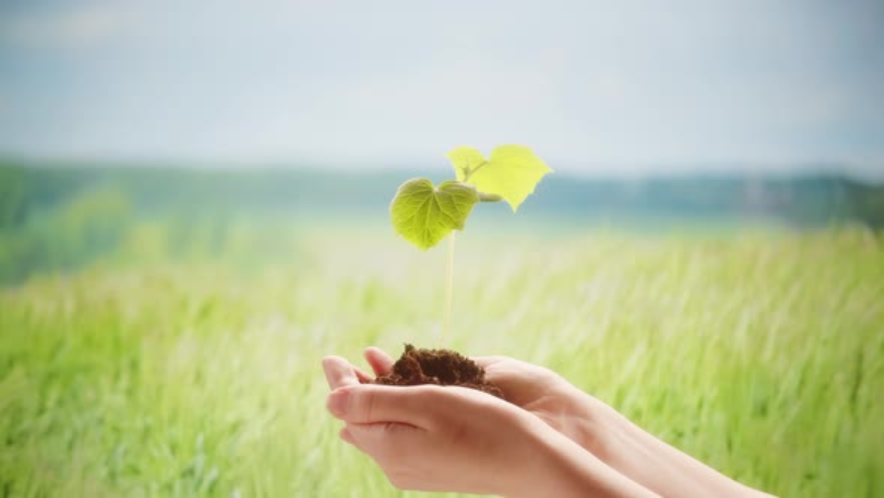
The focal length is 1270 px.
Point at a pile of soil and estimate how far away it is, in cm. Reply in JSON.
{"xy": [438, 371], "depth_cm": 85.3}
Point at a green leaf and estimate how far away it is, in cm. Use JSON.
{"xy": [507, 173], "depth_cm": 87.8}
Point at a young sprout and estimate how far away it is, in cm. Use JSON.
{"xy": [460, 198], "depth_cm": 83.1}
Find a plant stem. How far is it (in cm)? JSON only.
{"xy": [448, 288], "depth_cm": 83.7}
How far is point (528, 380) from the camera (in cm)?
89.5
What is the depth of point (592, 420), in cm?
89.3
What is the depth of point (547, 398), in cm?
89.1
